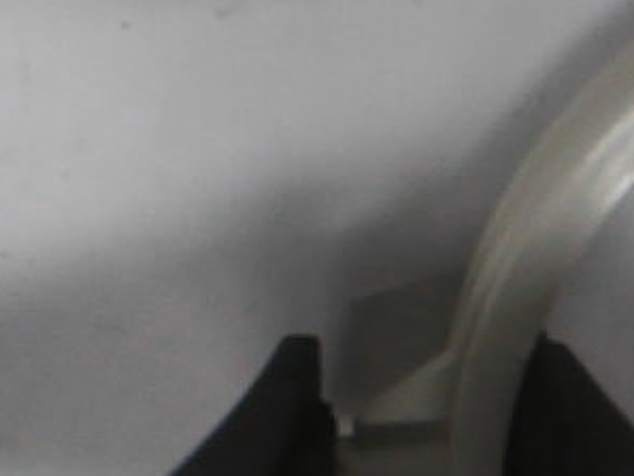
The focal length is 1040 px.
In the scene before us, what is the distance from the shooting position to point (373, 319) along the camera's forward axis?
12.8 centimetres

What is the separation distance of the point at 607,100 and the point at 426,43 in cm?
2.1

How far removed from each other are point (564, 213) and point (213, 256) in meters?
0.042

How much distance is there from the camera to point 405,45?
116mm

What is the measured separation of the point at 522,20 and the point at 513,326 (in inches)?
1.36

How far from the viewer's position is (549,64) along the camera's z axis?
0.117 m

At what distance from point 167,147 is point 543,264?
0.044 metres

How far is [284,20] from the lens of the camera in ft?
0.379

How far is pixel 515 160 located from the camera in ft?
0.396

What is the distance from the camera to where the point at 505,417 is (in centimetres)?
11.6

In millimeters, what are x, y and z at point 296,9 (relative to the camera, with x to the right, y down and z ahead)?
(-2, -25, 115)

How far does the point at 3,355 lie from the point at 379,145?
5.1 cm

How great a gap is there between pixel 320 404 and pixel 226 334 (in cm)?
2.2

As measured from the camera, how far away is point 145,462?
5.25 inches

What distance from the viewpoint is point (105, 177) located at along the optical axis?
0.399 ft

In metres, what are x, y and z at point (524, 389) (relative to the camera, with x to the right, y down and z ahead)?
(0.023, 0.017, 0.114)

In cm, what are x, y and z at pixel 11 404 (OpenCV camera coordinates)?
(-3.6, 2.0, 13.1)

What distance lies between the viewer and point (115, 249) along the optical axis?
0.408 feet
